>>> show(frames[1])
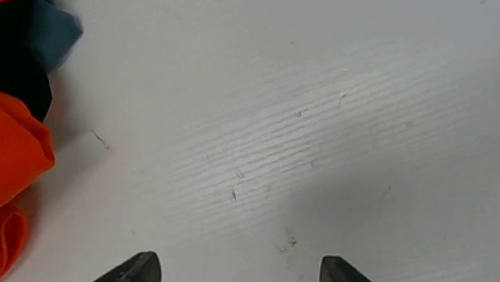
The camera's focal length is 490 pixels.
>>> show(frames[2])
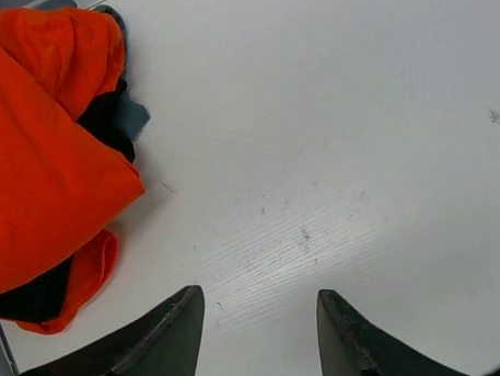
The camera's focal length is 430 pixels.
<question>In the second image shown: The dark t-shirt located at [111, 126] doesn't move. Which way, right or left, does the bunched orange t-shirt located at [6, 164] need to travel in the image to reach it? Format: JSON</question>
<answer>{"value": "right"}</answer>
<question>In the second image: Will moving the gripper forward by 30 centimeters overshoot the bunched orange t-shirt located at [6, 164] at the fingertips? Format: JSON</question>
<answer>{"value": true}</answer>
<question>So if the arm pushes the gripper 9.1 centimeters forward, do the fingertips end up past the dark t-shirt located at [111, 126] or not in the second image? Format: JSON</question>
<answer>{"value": false}</answer>
